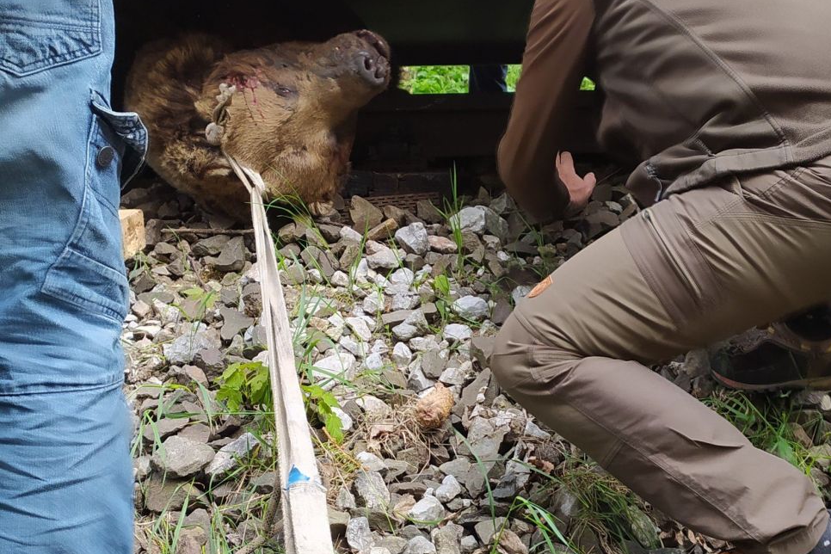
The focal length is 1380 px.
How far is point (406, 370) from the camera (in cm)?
242.6
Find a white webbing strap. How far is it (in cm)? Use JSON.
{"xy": [289, 421], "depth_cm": 194.6}
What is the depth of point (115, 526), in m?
1.685
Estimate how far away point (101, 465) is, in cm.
167.7
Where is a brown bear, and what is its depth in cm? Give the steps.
Location: (259, 113)
Edge pixels: (145, 124), (383, 90)
Apparent span = √((383 − 145)² + (124 − 90)²) = 240 px
Actual span ≈ 48.1 cm
Depth = focal length × actual span / apparent span = 1380 × 48.1 / 240 = 276.6 cm
